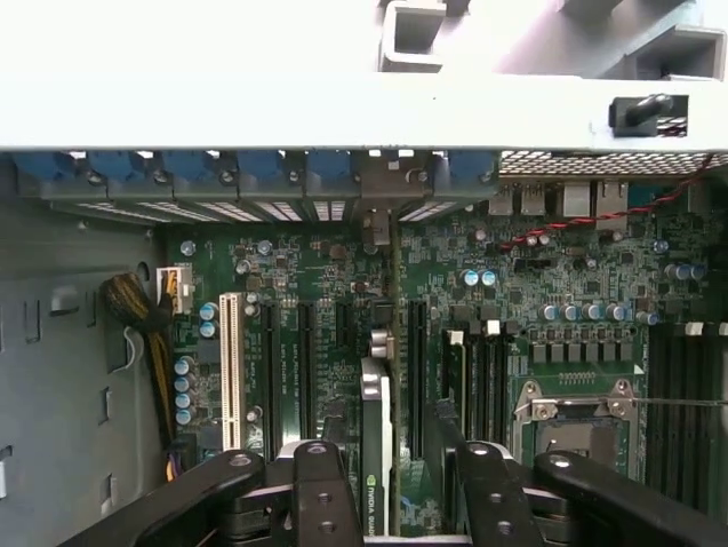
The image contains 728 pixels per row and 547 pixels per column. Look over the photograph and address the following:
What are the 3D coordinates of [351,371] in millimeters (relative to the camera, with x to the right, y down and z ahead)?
(-7, 55, 254)

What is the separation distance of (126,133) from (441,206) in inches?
4.44

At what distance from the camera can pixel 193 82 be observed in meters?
0.10

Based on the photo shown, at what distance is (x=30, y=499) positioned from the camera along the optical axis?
0.14 m

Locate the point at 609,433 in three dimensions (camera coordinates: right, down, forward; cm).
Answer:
(14.6, 9.5, 26.4)

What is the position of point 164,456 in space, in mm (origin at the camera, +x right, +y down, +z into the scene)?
(-112, 102, 248)

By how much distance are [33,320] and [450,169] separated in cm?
14.3

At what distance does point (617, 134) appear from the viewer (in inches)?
4.20

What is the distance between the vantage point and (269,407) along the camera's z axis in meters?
0.25

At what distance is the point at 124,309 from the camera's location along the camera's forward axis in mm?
179

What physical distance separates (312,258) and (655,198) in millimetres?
200

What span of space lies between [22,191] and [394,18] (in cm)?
18.0

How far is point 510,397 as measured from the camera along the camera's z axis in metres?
0.26

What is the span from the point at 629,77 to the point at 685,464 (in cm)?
23.6

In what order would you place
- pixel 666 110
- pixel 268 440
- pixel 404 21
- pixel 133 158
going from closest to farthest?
pixel 666 110 < pixel 133 158 < pixel 404 21 < pixel 268 440

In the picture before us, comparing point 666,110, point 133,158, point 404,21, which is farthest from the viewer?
point 404,21

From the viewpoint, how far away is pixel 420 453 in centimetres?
25.5

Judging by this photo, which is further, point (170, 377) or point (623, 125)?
point (170, 377)

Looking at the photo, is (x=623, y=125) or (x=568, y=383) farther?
(x=568, y=383)

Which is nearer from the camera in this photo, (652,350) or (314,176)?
(314,176)

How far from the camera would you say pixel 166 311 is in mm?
198

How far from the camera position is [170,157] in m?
0.13

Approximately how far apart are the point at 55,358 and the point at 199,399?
0.332ft
